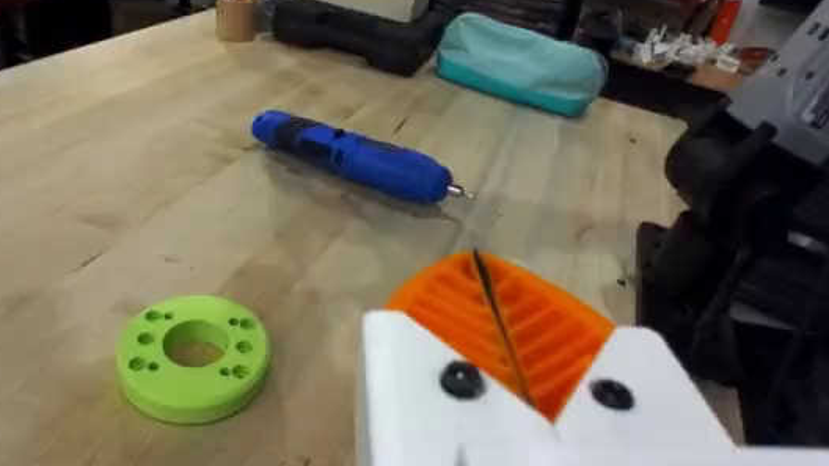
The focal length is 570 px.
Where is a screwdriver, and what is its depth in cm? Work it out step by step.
Position in the image: (349, 152)
Endpoints: (251, 123), (463, 194)
Span in pixels = sqrt((463 - 251)**2 + (194 - 123)**2) = 224 px
Real span ~ 22.5 cm
Distance = focal length * real span / span in pixels = 570 * 22.5 / 224 = 57.3 cm
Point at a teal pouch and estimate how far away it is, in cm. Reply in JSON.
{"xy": [520, 61], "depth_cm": 81.6}
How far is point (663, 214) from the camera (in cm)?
60.6
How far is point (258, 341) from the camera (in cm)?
35.0
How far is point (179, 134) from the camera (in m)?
0.599
